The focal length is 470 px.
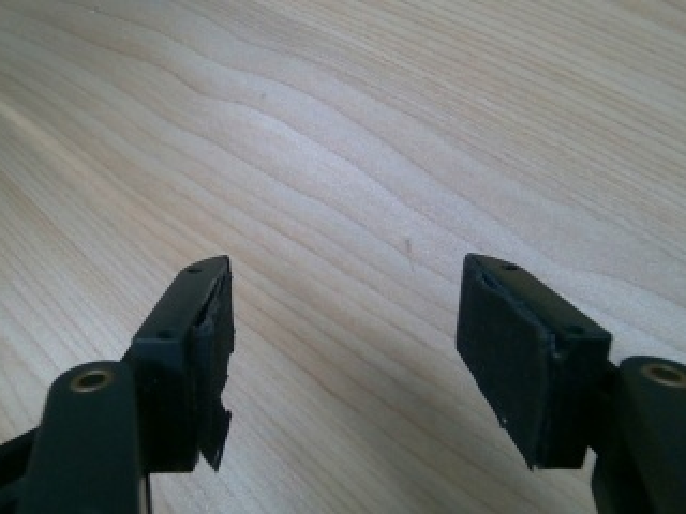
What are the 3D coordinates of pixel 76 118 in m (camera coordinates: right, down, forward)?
(-0.101, -0.052, 0.168)

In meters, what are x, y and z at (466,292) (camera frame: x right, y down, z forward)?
(0.025, 0.007, 0.097)

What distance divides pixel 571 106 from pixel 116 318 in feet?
0.52

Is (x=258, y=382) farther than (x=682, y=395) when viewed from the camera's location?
Yes

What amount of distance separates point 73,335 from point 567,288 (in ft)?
0.48

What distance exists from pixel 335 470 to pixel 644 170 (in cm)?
12.3

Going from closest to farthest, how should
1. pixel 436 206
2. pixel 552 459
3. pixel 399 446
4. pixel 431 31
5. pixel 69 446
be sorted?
pixel 69 446 < pixel 552 459 < pixel 399 446 < pixel 436 206 < pixel 431 31

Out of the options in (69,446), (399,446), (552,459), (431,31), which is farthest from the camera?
(431,31)

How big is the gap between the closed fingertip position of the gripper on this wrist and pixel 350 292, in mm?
25

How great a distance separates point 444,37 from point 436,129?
0.04m

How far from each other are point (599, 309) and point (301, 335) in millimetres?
81

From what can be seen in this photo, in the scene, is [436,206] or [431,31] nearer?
[436,206]

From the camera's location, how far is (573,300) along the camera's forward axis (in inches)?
5.18

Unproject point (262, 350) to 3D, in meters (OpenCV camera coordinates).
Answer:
(-0.023, 0.027, 0.133)

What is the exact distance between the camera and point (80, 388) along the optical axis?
61 millimetres

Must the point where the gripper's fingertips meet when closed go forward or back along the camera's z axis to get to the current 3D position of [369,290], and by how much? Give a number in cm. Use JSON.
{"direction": "forward", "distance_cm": 2.4}

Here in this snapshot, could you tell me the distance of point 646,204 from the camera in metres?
0.14

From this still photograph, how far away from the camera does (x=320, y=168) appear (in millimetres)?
152

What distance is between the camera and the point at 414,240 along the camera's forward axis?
0.14m

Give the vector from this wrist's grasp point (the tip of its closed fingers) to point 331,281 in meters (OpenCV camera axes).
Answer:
(-0.003, 0.001, 0.026)

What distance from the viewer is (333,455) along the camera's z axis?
0.12 meters

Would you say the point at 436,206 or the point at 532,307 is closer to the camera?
the point at 532,307

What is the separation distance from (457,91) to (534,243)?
5.7 cm

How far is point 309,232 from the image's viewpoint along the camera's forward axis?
0.474ft

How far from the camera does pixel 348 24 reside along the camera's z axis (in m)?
0.17

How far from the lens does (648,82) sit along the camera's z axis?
15.3cm

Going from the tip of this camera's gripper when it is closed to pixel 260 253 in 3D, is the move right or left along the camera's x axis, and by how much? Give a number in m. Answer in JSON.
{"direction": "left", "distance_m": 0.025}
